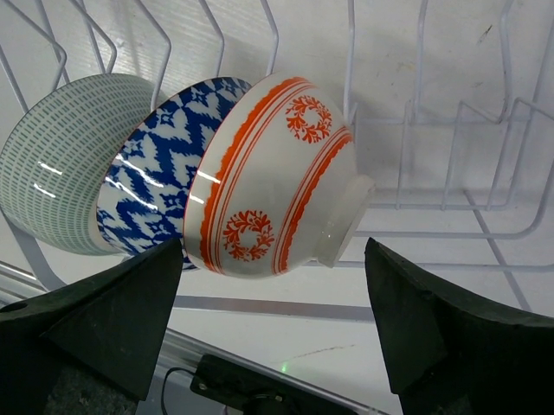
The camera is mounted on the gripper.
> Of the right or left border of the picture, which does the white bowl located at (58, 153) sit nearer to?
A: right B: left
B
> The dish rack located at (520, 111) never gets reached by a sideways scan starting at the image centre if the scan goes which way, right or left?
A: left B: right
A
